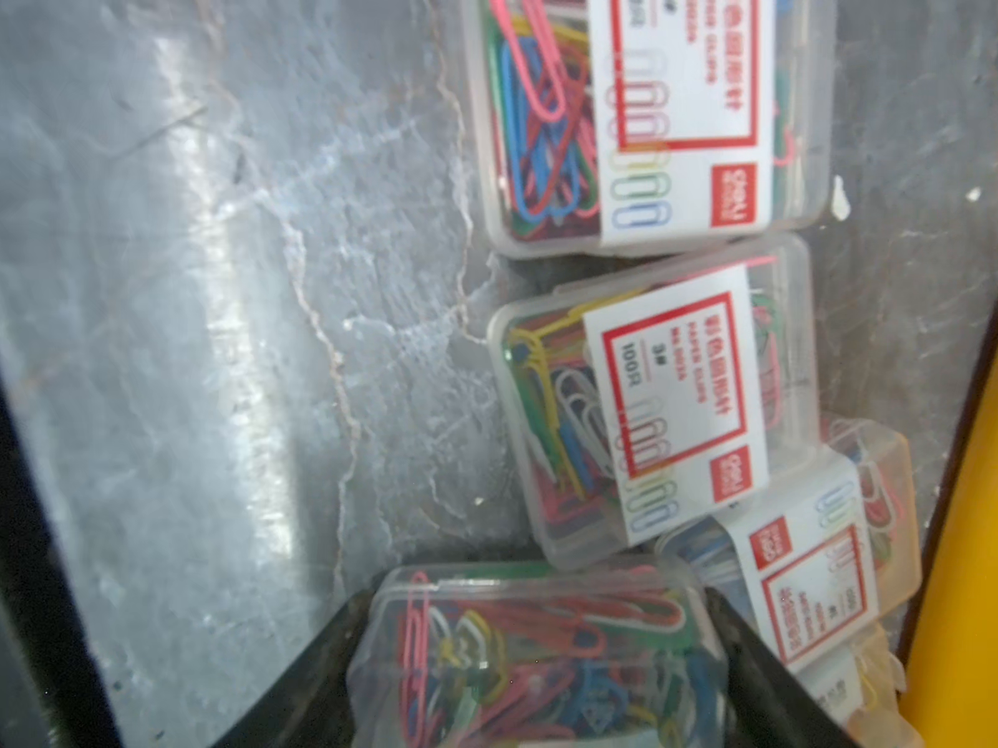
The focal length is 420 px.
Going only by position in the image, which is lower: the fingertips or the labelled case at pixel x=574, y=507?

the fingertips

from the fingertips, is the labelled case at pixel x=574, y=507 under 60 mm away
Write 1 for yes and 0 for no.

1

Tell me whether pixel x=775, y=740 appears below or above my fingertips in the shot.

below

